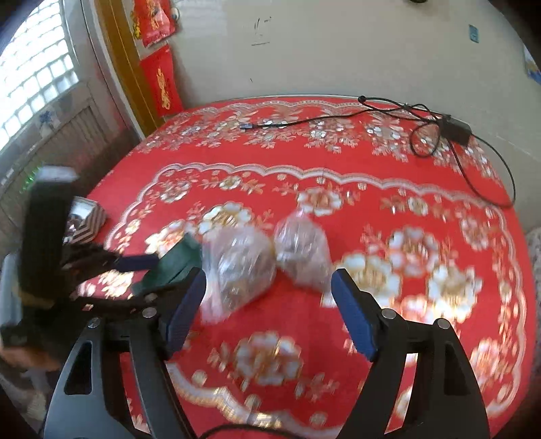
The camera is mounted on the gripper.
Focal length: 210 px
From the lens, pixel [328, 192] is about 23 centimeters away.
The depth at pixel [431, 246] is 16 centimeters.
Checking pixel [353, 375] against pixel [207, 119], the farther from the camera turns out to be pixel [207, 119].
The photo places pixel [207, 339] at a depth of 15 centimeters.
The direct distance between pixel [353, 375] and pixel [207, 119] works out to 55 centimeters.
